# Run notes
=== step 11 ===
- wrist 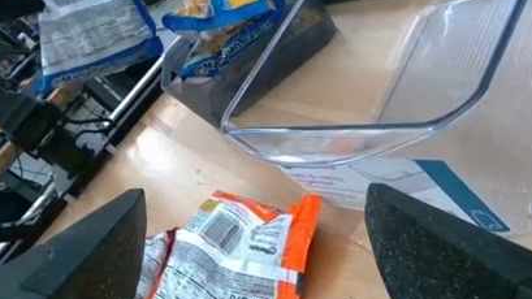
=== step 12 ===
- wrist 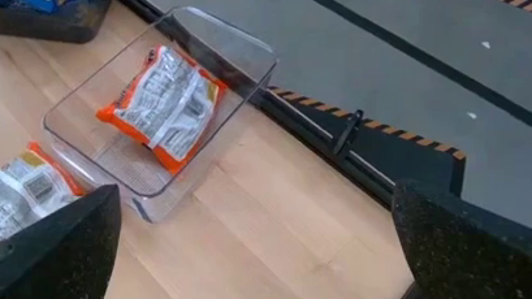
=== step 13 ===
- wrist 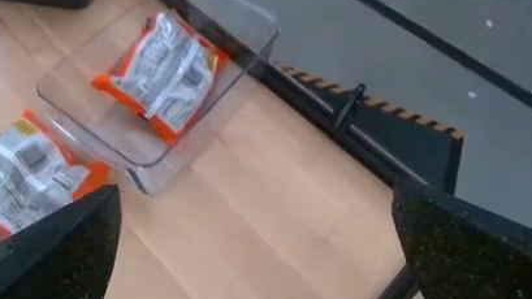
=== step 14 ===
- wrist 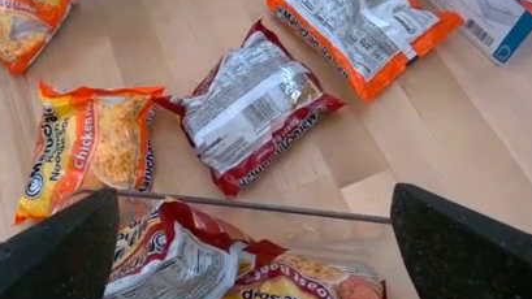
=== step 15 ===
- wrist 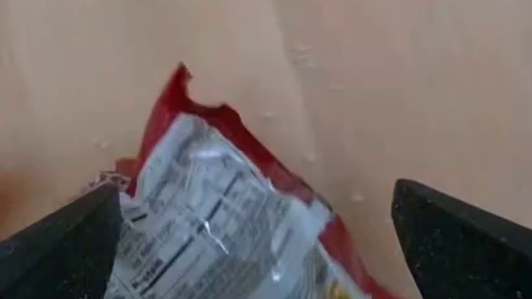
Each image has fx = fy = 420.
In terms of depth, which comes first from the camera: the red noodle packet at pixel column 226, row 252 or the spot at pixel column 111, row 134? the red noodle packet at pixel column 226, row 252
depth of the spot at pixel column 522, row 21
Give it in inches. 6.5 in
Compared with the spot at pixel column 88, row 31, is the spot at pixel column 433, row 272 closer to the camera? yes
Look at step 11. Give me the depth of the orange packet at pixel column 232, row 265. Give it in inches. 11.5 in
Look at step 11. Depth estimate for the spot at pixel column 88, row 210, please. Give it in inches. 24.6 in
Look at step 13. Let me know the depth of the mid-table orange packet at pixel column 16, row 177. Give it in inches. 16.0 in
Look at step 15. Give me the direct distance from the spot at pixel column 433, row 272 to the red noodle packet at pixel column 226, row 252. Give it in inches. 1.8 in
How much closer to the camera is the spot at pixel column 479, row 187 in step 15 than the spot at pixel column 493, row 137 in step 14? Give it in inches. 8.4 in
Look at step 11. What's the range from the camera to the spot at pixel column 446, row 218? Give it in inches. 3.4 in
